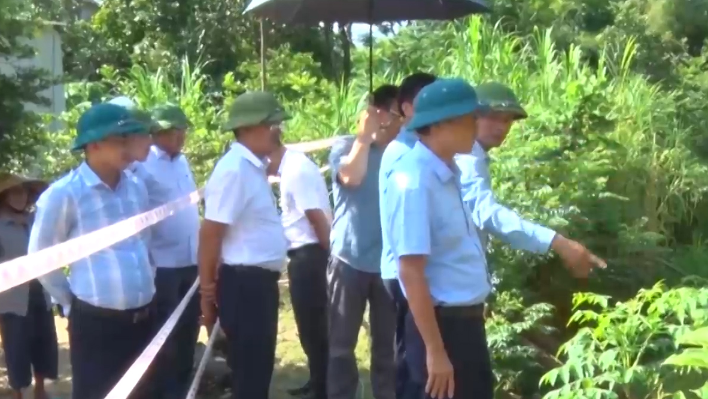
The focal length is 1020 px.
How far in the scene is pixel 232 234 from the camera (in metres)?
4.10

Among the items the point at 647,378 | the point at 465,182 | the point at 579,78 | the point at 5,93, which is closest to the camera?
the point at 647,378

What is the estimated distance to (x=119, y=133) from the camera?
3.71m

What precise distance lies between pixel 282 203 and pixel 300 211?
0.12 m

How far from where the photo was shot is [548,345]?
632cm

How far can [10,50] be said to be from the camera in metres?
6.24

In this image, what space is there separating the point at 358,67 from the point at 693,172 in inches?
179

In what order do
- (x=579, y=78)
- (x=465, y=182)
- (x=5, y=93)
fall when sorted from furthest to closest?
(x=579, y=78) > (x=5, y=93) > (x=465, y=182)

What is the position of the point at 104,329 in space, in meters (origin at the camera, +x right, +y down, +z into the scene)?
(-0.89, 0.47, 3.70)

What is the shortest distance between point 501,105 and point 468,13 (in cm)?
177

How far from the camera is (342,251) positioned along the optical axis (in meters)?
4.98

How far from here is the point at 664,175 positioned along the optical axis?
8.94 meters

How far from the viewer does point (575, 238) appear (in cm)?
670

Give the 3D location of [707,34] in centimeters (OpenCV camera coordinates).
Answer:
(637, -298, 1808)

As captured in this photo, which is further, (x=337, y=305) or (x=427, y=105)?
(x=337, y=305)

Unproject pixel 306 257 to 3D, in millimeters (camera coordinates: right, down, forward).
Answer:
(-244, 301, 5319)

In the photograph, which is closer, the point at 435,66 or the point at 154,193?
the point at 154,193

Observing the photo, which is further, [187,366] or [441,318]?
[187,366]

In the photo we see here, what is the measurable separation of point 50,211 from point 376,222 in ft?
5.65

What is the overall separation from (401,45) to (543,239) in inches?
288

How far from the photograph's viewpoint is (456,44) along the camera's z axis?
29.2ft

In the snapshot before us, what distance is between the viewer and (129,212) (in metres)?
3.93

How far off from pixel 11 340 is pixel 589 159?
388 centimetres
